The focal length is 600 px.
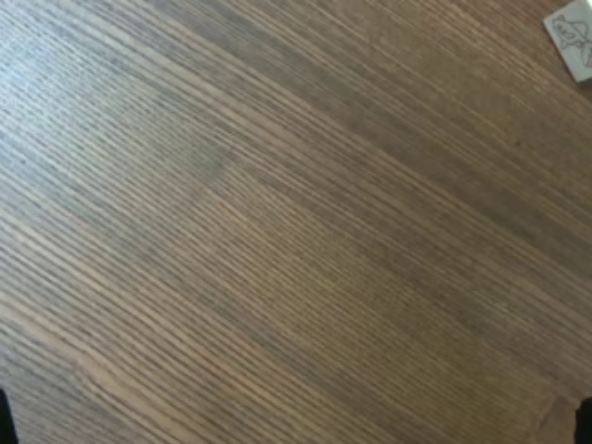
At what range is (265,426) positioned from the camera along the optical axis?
0.23m

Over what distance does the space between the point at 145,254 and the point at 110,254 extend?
0.01 m

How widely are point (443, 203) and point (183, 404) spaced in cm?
12.7

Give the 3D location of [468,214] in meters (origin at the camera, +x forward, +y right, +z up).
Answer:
(0.241, 0.071, 0.003)

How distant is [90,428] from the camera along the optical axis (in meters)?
0.21

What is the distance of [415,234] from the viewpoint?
0.24 metres

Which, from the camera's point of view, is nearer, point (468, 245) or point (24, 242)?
point (24, 242)

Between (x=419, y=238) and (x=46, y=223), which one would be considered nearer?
(x=46, y=223)

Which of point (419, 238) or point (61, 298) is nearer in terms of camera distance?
point (61, 298)

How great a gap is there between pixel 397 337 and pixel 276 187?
76mm

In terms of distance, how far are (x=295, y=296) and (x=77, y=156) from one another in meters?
0.10

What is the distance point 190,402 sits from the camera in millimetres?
221

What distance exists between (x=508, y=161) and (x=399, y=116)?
0.05m

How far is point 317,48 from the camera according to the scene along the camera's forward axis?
0.23 metres

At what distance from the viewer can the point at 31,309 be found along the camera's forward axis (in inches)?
8.40

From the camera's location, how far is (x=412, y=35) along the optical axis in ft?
0.79

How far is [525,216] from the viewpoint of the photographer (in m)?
0.24

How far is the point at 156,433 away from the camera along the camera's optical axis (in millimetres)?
219

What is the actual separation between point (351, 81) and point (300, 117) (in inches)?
1.02

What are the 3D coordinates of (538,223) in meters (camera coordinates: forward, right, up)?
(0.246, 0.101, -0.001)

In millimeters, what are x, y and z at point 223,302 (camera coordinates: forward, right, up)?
(224, -27, -30)
